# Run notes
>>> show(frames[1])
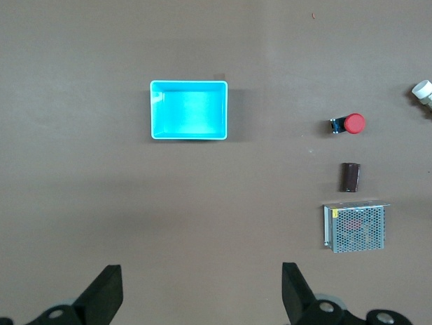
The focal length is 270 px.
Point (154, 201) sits 24.2 inches from the camera.
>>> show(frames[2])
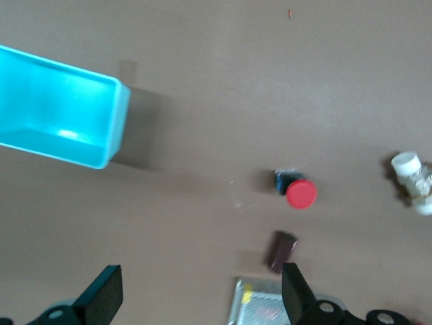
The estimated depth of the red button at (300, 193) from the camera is 14.0 inches.
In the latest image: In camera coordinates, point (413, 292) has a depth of 18.8 inches.
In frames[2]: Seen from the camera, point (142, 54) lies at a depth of 14.5 inches.
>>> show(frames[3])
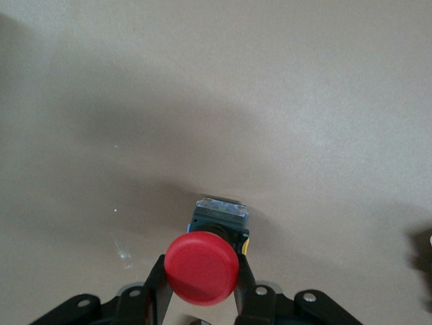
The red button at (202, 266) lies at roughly 5.2 inches from the camera.
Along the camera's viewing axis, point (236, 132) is 8.1 inches out.
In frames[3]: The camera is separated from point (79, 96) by 8.1 inches.
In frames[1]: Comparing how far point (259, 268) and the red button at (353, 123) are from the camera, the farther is point (259, 268).
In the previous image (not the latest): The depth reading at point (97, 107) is 15.2 inches.
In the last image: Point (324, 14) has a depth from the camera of 7.3 inches.
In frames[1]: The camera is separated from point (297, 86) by 22.5 inches.
